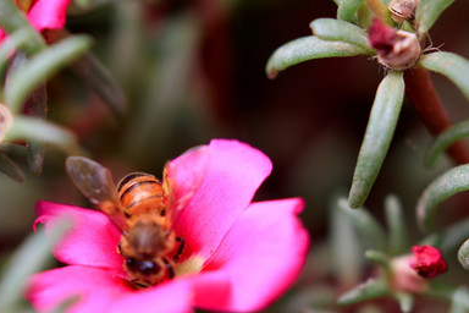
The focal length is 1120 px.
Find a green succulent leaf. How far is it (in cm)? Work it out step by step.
Location: (376, 137)
Edge pixels: (354, 207), (397, 72)
Span in the image = sqrt((397 - 354)**2 + (207 - 72)**2) = 142 px
Real span ~ 1.5 cm
Depth = focal length * real span / span in the image = 1120 * 1.5 / 142 = 11.8 cm
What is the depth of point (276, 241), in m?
0.11
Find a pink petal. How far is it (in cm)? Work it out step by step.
Location: (218, 192)
Edge pixels: (183, 257), (244, 143)
Span in the image = sqrt((244 - 183)**2 + (257 - 143)**2) = 129 px
Real span ~ 1.4 cm
Depth = focal length * real span / span in the image = 1120 * 1.4 / 129 = 12.2 cm
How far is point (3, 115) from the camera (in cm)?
11.3
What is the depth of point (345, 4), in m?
0.12
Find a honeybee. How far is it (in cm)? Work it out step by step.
Location: (138, 215)
Edge pixels: (81, 157), (174, 275)
Span in the image = sqrt((174 - 81)**2 + (275 - 157)**2) = 150 px
Real span ~ 1.7 cm
Depth = focal length * real span / span in the image = 1120 * 1.7 / 150 = 12.7 cm
